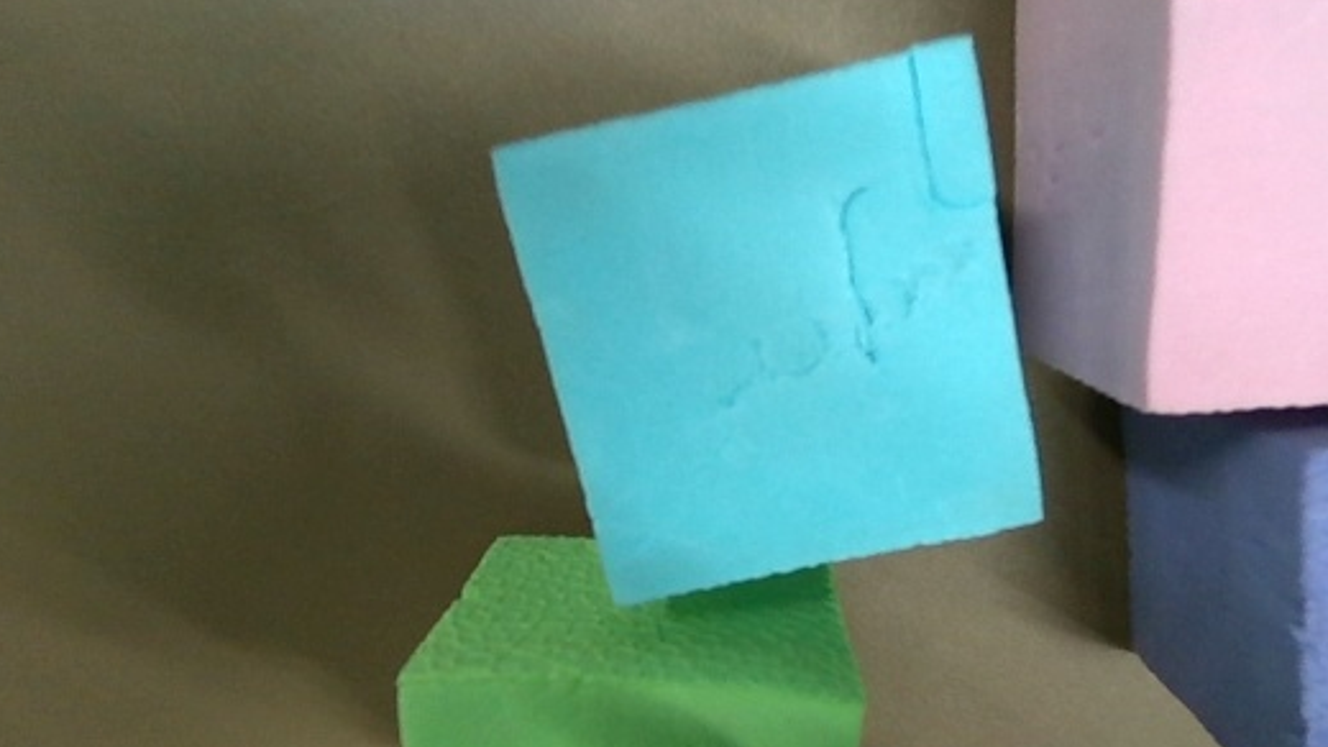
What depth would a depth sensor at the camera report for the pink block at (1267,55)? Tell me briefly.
11.4 cm.
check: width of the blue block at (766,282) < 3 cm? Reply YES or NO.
NO
